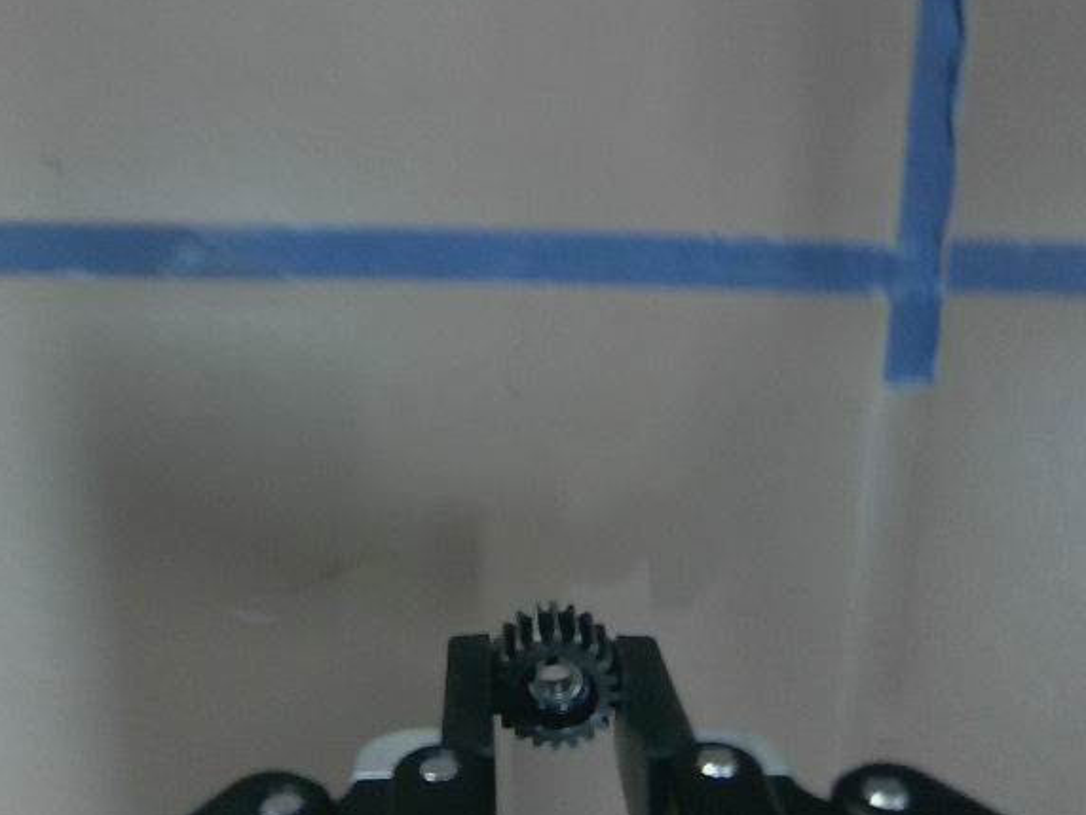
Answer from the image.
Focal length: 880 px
What distance separates the small black toothed bearing gear from the camera? Answer in a sentence.
=> Seen from the camera, the small black toothed bearing gear lies at a depth of 148 millimeters.
i wonder if the small black toothed bearing gear is wider than 40 millimeters
=> no
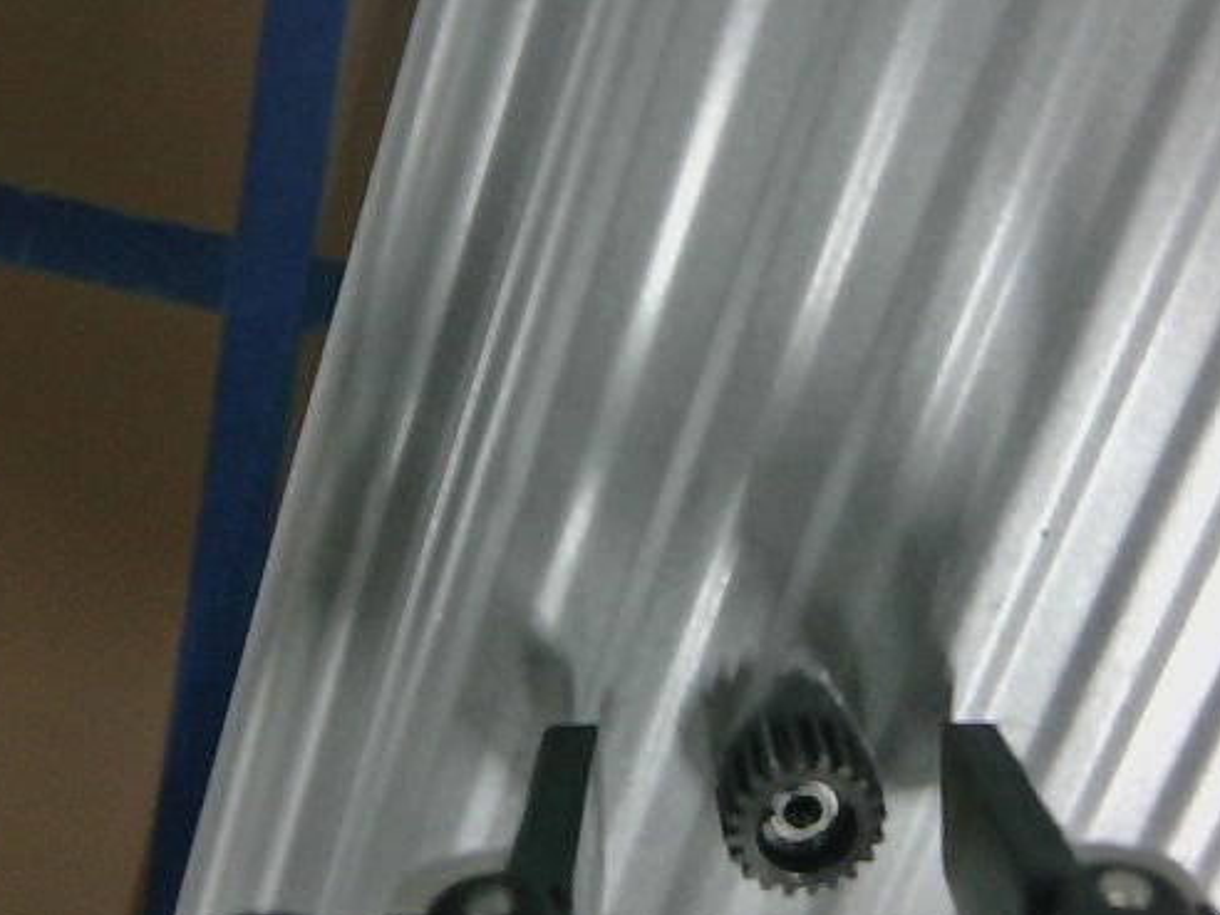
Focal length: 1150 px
What distance separates the small black toothed bearing gear from the camera? Answer in a sentence.
=> Seen from the camera, the small black toothed bearing gear lies at a depth of 147 millimeters.
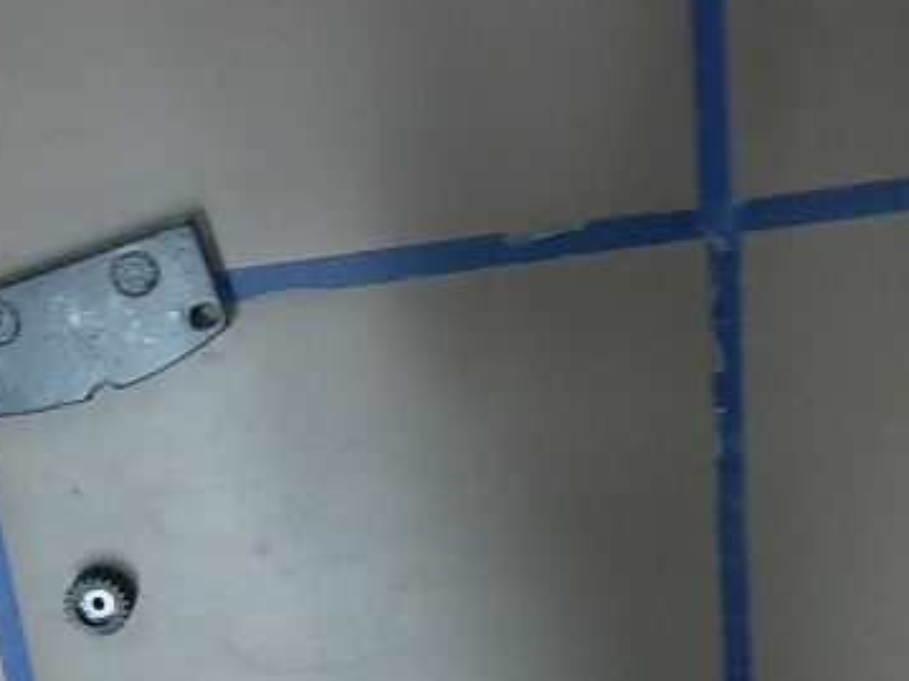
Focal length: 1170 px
What distance separates the small black toothed bearing gear from the camera? Answer in a sentence.
=> Seen from the camera, the small black toothed bearing gear lies at a depth of 387 millimeters.
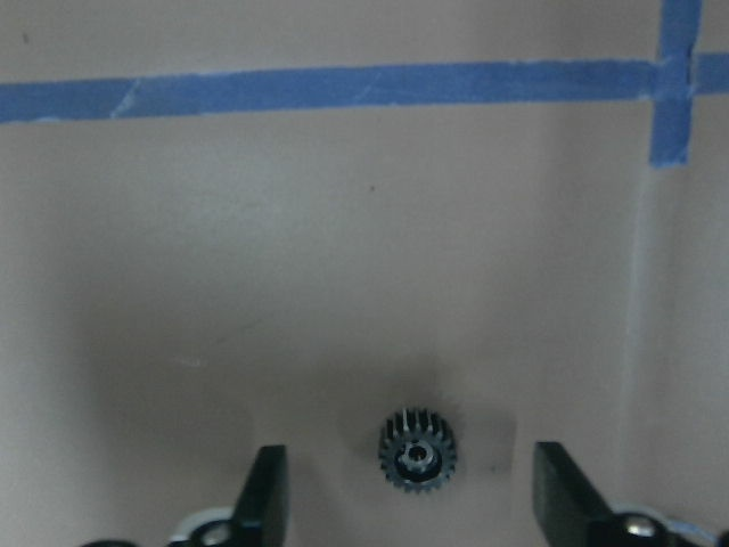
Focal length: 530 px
What distance separates the small black toothed bearing gear from the camera? Answer in a sentence.
=> Seen from the camera, the small black toothed bearing gear lies at a depth of 152 millimeters.
